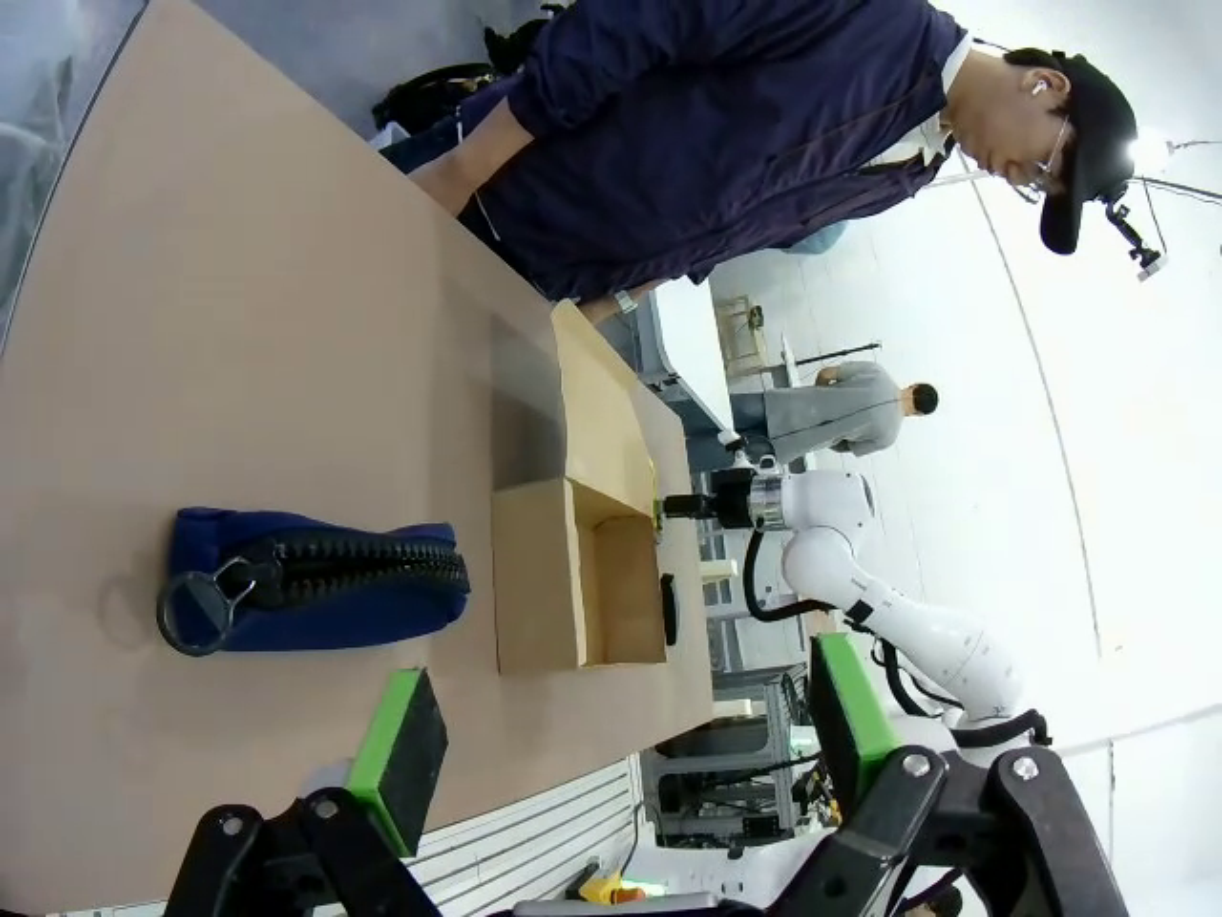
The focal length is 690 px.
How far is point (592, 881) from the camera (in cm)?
89.7
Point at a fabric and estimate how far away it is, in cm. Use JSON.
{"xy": [707, 132], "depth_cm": 70.6}
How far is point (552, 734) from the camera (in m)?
0.700
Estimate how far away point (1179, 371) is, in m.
3.386
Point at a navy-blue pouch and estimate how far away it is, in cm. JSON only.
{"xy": [260, 581], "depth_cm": 31.6}
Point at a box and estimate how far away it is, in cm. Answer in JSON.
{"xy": [548, 568], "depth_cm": 63.9}
